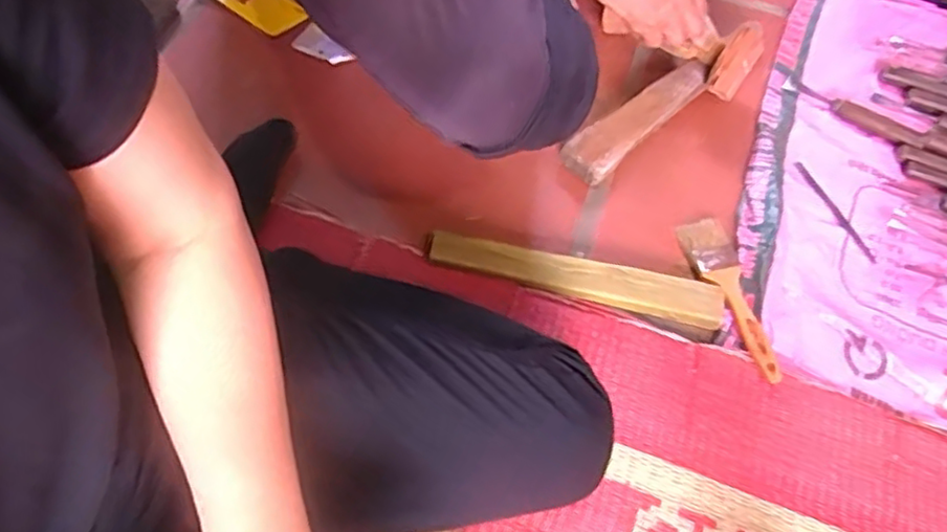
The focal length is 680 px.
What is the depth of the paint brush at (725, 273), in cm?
66.6
